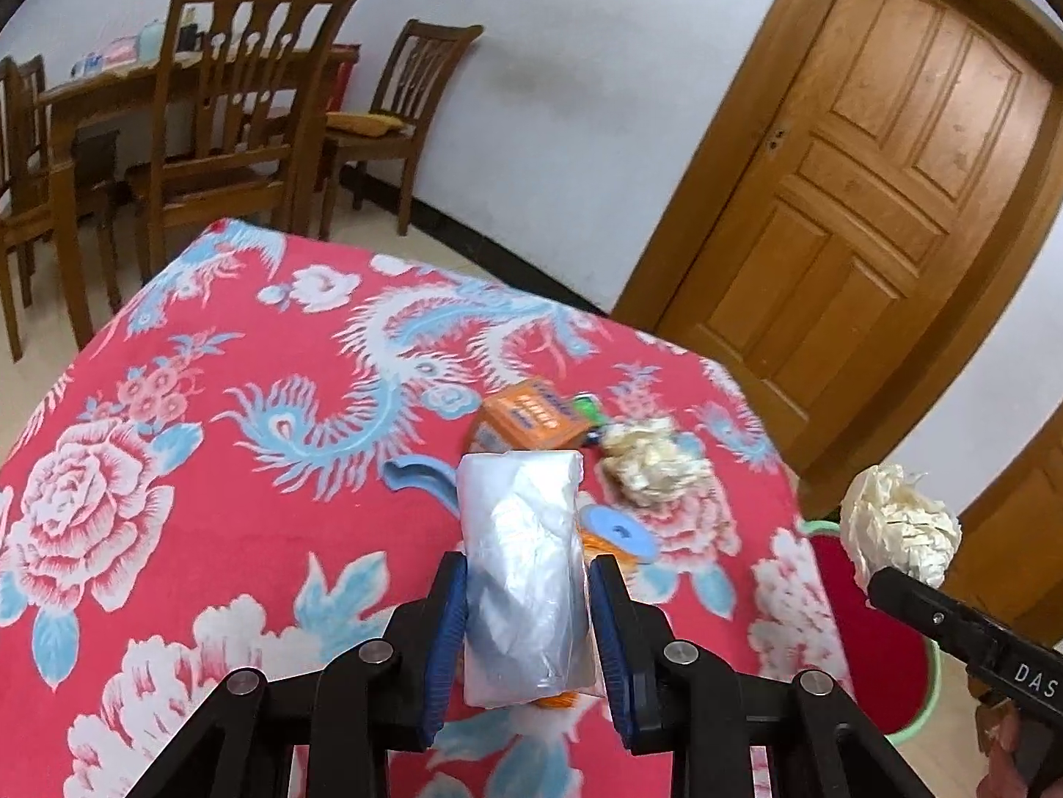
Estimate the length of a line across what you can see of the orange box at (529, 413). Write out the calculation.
True size ≈ 5.8 cm
Endpoints: (473, 416), (580, 412)
Size in the image = √((580 − 473)² + (416 − 412)²) = 107 px
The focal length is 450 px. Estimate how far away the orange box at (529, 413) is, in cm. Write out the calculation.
Distance = focal length × true size ÷ size in the image = 450 × 5.8 ÷ 107 = 24.4 cm
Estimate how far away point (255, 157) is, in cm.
69.0
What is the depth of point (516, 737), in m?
0.163
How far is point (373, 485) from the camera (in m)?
0.223
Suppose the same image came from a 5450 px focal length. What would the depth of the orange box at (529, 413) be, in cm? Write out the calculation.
Distance = focal length × true size ÷ size in the image = 5450 × 5.8 ÷ 107 = 295.4 cm
